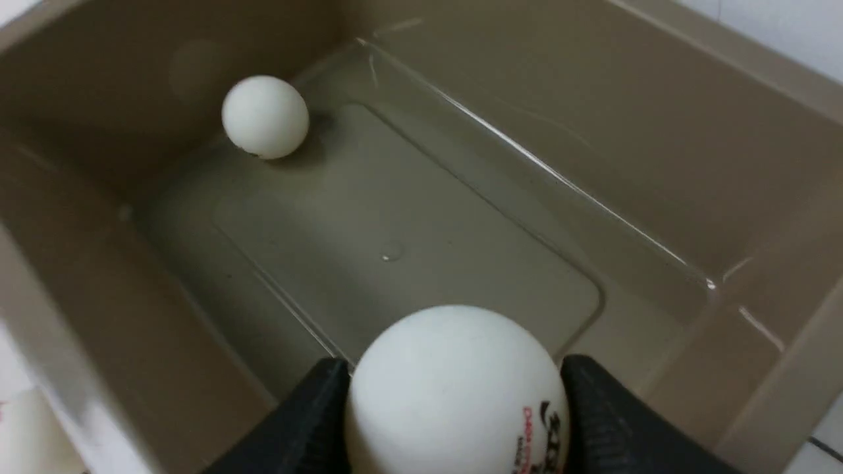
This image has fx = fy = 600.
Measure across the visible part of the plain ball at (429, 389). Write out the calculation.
Real size ≈ 3.7 cm
Opposite edges: (350, 389), (563, 389)
Apparent size = 563 − 350 = 213 px
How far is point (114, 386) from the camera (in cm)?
16.4
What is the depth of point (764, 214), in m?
0.222
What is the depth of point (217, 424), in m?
0.192
